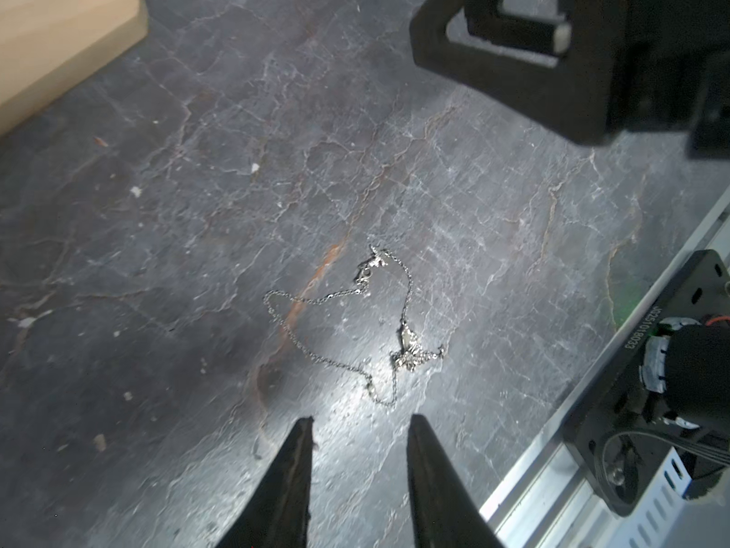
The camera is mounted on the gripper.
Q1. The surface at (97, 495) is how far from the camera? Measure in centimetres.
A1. 12.5 centimetres

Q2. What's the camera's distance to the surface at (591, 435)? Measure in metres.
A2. 0.198 metres

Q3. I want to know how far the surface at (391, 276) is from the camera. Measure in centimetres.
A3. 17.0 centimetres

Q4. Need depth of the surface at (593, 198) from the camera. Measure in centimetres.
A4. 22.2 centimetres

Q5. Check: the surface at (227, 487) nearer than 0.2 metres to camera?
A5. Yes

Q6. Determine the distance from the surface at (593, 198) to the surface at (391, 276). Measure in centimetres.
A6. 16.7 centimetres

